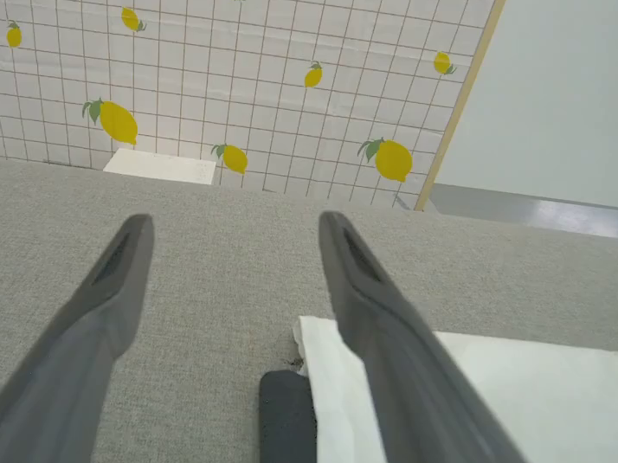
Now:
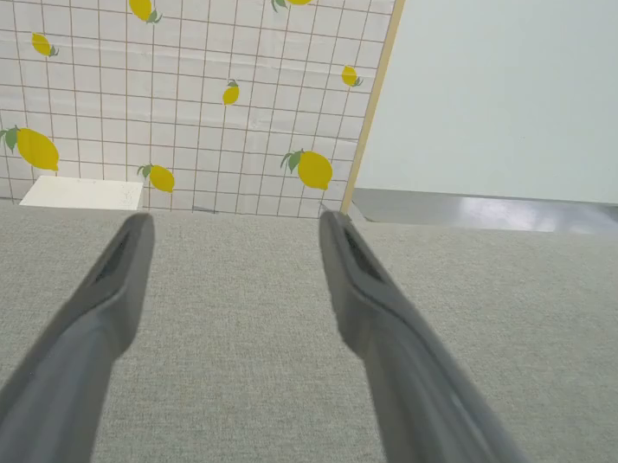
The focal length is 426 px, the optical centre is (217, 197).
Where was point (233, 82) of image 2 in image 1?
[316, 64]
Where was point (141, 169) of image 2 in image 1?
[215, 148]
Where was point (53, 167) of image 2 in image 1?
[131, 141]
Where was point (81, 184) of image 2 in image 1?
[157, 159]
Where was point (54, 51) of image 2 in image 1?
[142, 26]
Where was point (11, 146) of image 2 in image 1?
[94, 118]
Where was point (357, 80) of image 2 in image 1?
[450, 68]
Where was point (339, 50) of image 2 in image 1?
[434, 35]
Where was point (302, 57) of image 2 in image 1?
[392, 41]
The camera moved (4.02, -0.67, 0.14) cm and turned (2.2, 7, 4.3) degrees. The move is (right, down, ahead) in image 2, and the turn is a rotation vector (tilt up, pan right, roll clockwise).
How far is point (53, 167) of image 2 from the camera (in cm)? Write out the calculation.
Match in image 1: (131, 141)
Lens distortion: small
With the camera's turn undone = (131, 141) rotated by (-2.2, -7, -4.3) degrees = (72, 165)
Disparity in x = 72 - 53 = 19 px
Pixels from centre = 72 - 217 = -145 px
Depth = (focal length * move right - pixels from centre * move ahead) / disparity = (426 * 4.02 - (-145) * 0.14) / 19 = (1712.52 - (-20.3)) / 19 = 1732.82 / 19 = 91.2 cm
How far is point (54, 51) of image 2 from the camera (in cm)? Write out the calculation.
Match in image 1: (142, 26)
Lens distortion: small
With the camera's turn undone = (142, 26) rotated by (-2.2, -7, -4.3) degrees = (76, 48)
Disparity in x = 76 - 54 = 22 px
Pixels from centre = 76 - 217 = -141 px
Depth = (focal length * move right - pixels from centre * move ahead) / disparity = (426 * 4.02 - (-141) * 0.14) / 22 = (1712.52 - (-19.74)) / 22 = 1732.26 / 22 = 78.7 cm
